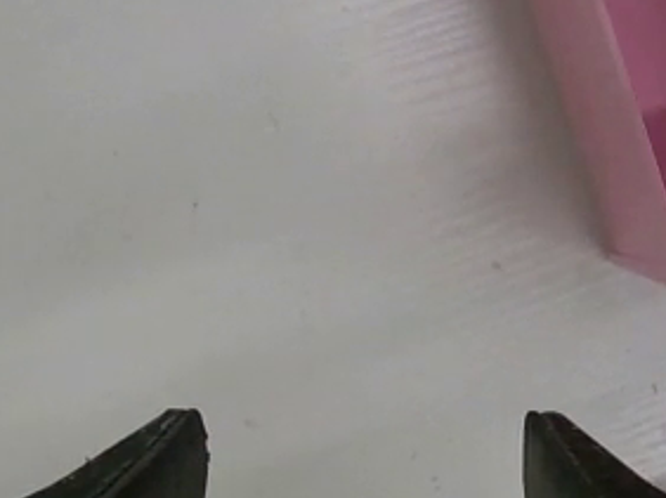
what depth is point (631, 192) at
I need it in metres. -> Around 0.231m.
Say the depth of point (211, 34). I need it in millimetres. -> About 279mm from the camera.
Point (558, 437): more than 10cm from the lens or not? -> Yep.
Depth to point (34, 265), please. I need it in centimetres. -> 28.6cm from the camera.
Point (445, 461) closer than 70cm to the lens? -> Yep.
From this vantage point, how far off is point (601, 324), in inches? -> Approximately 11.0in.
